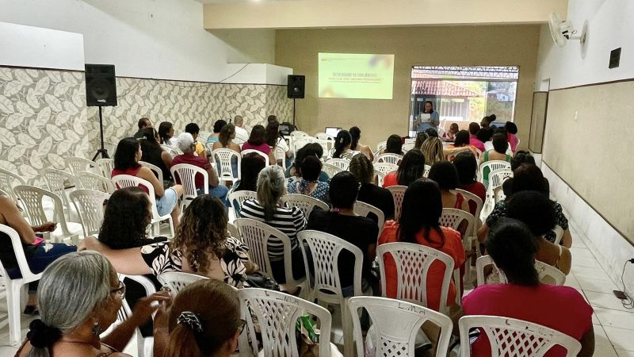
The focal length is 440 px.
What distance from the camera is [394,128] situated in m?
11.8

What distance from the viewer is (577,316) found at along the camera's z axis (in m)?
1.64

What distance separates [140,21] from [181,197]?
4338 millimetres

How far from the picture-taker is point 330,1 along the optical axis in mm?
8836

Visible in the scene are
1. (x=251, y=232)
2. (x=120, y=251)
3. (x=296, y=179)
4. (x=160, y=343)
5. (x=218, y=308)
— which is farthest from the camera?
(x=296, y=179)

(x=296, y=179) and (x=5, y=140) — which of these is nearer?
(x=296, y=179)

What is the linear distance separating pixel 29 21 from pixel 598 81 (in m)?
6.93

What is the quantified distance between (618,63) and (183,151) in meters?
4.46

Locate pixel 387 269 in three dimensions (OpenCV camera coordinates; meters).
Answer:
(0.39, 0.49, 2.41)

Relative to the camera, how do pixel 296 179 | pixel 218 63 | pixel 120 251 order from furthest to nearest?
pixel 218 63
pixel 296 179
pixel 120 251

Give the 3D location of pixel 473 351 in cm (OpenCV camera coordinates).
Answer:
(62, 69, 177)

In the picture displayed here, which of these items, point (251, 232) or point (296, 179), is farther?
point (296, 179)

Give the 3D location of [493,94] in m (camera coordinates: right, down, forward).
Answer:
(4.39, -2.08, 11.05)

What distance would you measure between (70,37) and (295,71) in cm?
713

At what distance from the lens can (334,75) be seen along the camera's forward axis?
1182 cm

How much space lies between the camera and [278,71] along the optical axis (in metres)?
11.0

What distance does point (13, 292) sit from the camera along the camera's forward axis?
8.57 feet

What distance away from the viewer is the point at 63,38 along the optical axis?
562cm

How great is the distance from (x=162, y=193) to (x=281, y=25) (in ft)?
20.1

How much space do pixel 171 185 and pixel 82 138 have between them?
1.84m

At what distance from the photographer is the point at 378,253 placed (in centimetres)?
234

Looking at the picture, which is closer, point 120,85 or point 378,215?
point 378,215

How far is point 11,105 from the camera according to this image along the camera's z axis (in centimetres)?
511
